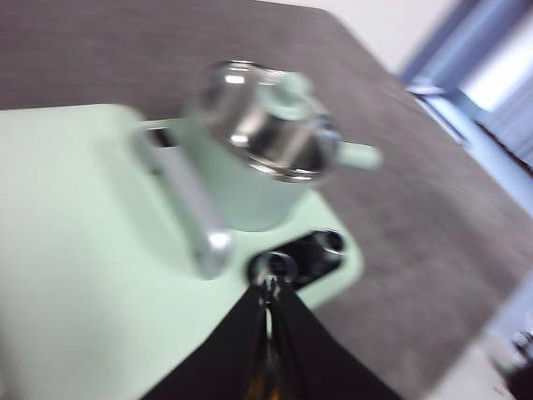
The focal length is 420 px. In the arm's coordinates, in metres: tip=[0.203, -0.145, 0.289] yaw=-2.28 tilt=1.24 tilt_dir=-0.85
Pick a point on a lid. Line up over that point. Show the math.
Lid: at (258, 109)
Where the gripper would land: below the picture
Gap right in the picture ≈ 0.030 m
Gap up in the picture ≈ 0.287 m
Picture right, in the arm's axes = (cos(yaw), sin(yaw)) = (cos(-2.28), sin(-2.28)) = (-0.651, -0.759)
Picture up, in the arm's axes = (-sin(yaw), cos(yaw)) = (0.759, -0.651)
Move = gap right × picture right + gap up × picture up = 0.030 × (-0.651, -0.759) + 0.287 × (0.759, -0.651) = (0.198, -0.210) m
Target = tip + move = (0.203, -0.145) + (0.198, -0.210) = (0.401, -0.355) m
Distance to move = √(0.198² + (-0.210)²) = 0.289 m
Already lined up (within 0.02 m)? 0.289 ≥ 0.02, so no
